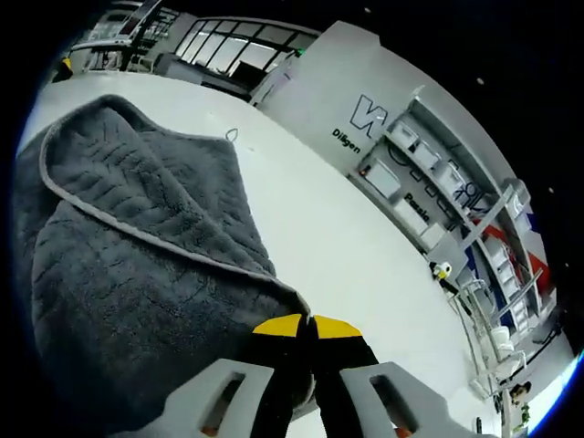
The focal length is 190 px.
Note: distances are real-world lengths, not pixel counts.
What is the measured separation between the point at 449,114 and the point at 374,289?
110.72 inches

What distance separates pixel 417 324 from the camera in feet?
0.930

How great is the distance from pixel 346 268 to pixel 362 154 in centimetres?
237.4

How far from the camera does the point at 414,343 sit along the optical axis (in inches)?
9.19

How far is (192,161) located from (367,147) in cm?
248.4

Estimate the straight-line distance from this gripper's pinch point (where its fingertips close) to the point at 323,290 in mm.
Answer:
79

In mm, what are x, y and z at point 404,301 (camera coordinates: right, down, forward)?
(195, 142, 319)

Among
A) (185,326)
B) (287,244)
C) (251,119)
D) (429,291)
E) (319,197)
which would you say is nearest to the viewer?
(185,326)

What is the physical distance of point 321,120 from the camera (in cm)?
233.0

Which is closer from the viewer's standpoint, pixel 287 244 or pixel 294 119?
pixel 287 244

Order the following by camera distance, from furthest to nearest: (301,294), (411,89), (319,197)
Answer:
1. (411,89)
2. (319,197)
3. (301,294)

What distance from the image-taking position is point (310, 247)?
0.253 m

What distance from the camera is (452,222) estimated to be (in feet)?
6.750

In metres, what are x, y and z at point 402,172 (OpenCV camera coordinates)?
(1.271, -0.720, 2.184)

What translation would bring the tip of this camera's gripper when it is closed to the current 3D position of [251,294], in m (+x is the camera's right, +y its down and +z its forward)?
(-0.046, -0.011, -0.007)

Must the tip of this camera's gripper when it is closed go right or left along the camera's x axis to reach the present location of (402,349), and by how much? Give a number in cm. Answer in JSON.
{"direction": "right", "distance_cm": 12.7}

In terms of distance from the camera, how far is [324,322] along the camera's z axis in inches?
3.89

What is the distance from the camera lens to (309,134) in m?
2.442

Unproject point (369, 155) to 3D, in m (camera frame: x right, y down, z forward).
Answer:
(0.838, -0.932, 2.269)

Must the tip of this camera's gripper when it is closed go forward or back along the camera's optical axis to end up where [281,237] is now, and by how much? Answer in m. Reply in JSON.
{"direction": "forward", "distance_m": 0.102}

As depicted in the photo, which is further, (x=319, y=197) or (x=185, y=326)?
(x=319, y=197)

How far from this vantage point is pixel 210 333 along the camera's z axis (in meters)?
0.089

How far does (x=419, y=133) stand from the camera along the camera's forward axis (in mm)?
1931

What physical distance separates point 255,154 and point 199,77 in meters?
2.143

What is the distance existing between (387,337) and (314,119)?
2.682 m

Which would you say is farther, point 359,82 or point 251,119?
point 359,82

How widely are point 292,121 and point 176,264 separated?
275.4cm
